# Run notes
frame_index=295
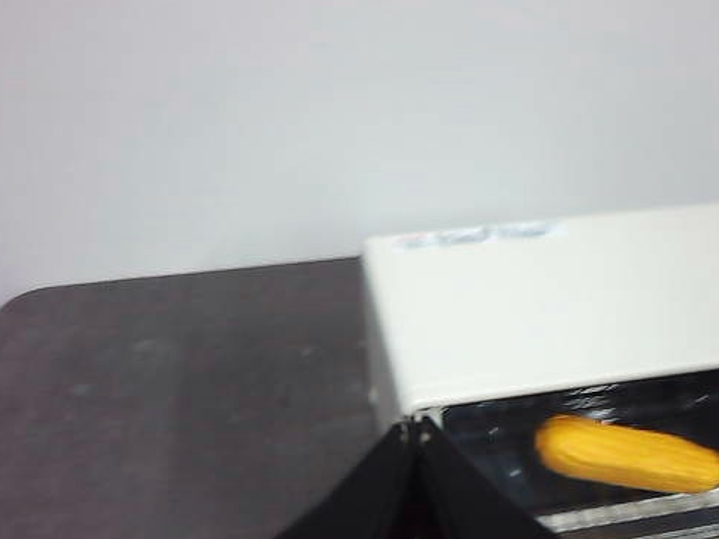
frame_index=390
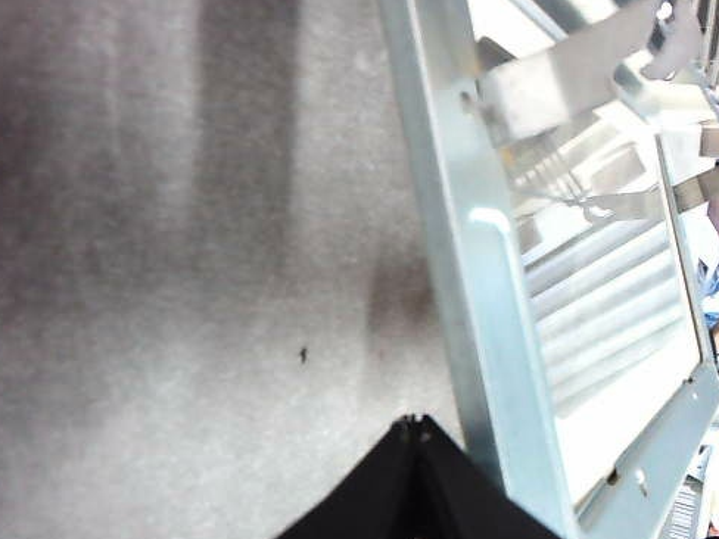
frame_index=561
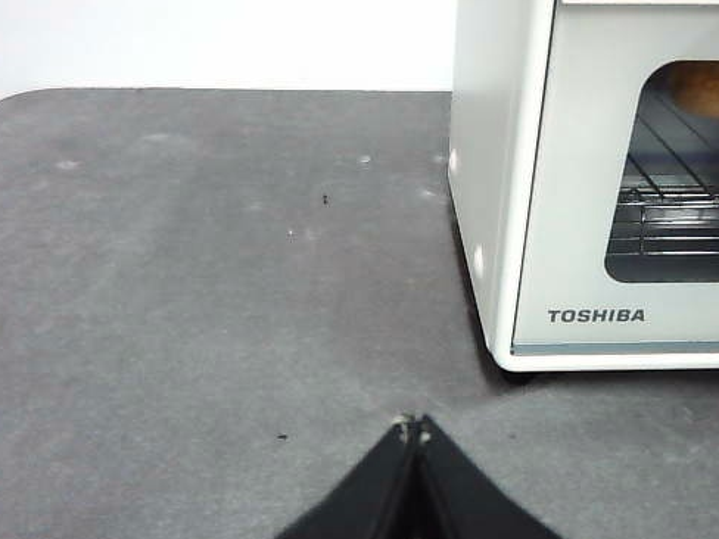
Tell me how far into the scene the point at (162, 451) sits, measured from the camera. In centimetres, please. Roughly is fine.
28

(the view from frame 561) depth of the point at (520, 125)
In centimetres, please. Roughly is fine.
23

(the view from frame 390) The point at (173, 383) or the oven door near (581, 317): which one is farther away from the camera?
oven door near (581, 317)

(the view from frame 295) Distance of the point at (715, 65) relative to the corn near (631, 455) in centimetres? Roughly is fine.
58

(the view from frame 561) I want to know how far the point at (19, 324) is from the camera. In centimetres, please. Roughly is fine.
36

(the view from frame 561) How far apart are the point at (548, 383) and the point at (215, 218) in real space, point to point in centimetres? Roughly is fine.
26

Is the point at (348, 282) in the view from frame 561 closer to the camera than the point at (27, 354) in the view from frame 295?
yes

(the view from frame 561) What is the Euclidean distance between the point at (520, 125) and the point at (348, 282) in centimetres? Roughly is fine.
17

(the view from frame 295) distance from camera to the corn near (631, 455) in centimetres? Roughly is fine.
46

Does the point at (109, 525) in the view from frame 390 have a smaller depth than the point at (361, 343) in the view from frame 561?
yes

